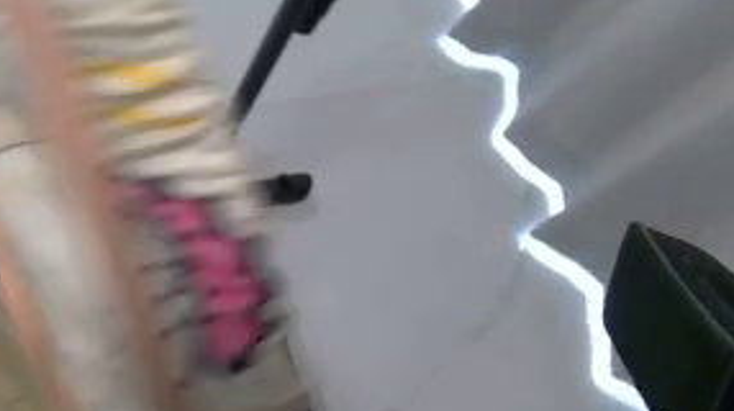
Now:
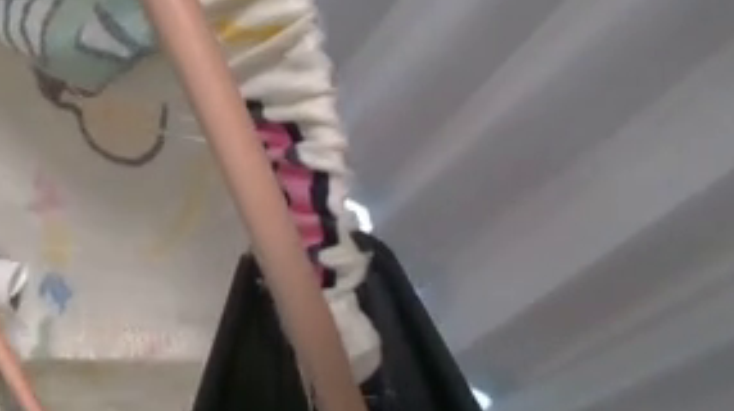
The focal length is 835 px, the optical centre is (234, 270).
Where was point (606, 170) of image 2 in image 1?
out of view
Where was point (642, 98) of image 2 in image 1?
out of view
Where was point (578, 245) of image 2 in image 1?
out of view
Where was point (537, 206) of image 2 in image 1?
out of view
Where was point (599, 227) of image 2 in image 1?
out of view
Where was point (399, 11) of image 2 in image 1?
out of view
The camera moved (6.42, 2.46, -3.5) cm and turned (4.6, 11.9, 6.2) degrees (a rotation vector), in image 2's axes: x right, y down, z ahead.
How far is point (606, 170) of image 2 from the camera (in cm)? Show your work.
Match in image 1: out of view, so can't triangulate
Estimated depth: about 113.7 cm
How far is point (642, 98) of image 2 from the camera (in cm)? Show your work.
Match in image 1: out of view, so can't triangulate
Estimated depth: about 106.5 cm
